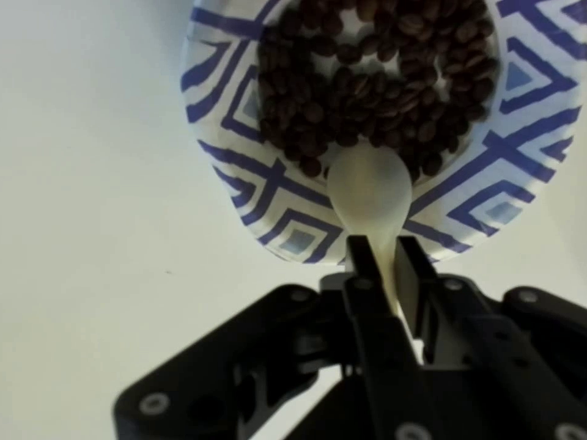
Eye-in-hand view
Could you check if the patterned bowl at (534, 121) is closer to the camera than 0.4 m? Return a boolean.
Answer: True
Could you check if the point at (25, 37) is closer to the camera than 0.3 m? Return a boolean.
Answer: True
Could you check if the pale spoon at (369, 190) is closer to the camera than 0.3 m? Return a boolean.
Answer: True
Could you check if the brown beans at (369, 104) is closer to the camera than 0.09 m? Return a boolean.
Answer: False
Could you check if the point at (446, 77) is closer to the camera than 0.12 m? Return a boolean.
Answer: False
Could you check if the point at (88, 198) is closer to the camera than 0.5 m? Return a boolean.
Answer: True
